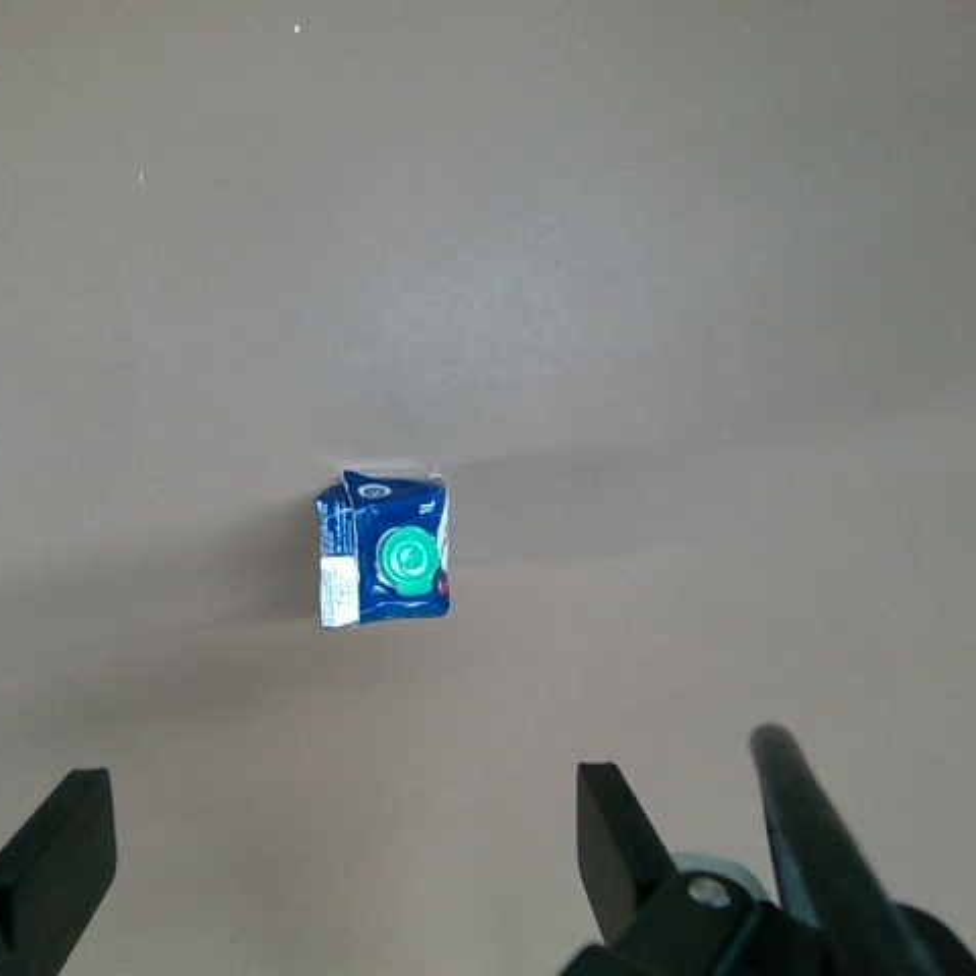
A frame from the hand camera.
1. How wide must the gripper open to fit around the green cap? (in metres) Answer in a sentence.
To fit around the green cap, the fingers should spread 0.033 m.
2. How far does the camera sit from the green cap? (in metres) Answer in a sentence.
The distance from the camera to the green cap is 0.411 m.
